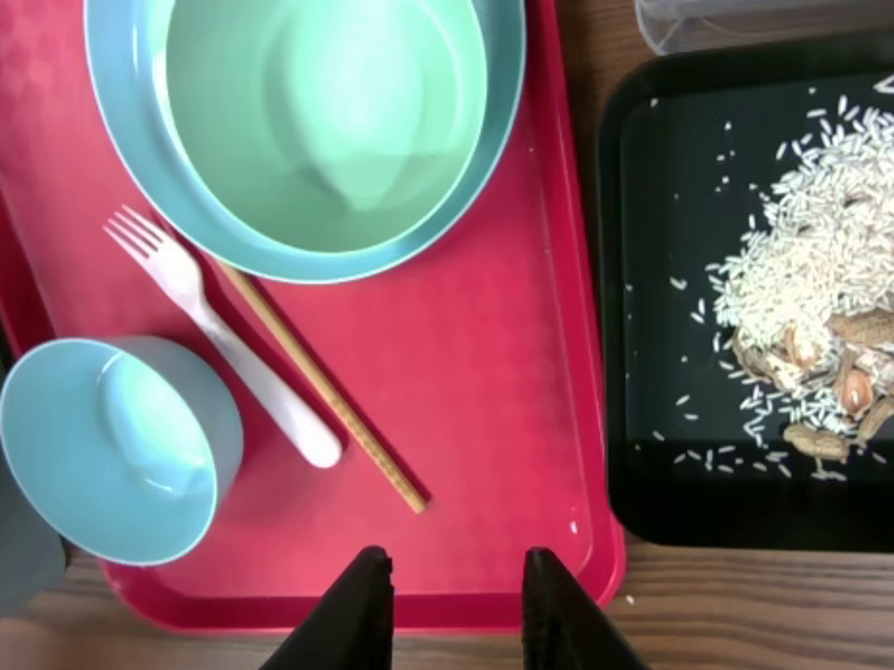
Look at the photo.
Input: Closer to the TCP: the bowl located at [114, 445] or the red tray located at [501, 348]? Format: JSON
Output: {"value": "red tray"}
